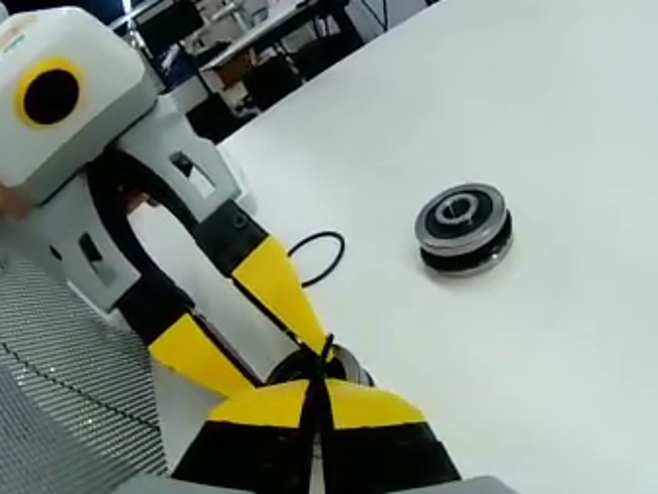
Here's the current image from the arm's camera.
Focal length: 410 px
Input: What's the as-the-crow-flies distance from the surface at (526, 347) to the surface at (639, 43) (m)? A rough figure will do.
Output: 0.26 m.
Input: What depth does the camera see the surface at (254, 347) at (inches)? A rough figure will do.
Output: 8 in.
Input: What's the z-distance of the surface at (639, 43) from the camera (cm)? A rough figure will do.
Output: 21 cm.
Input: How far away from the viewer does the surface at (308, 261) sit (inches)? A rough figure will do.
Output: 9 in.
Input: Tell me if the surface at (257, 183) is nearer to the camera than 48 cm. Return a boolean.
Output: True
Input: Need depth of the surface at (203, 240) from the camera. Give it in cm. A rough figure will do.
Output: 15 cm.
